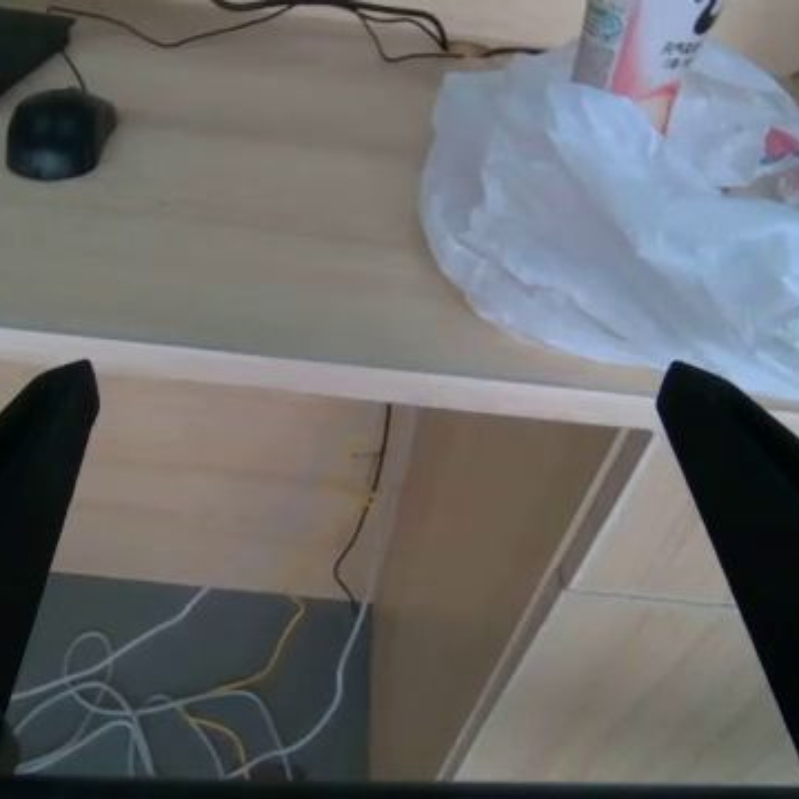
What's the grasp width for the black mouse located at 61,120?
0.055 m

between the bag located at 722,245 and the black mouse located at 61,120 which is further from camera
The black mouse

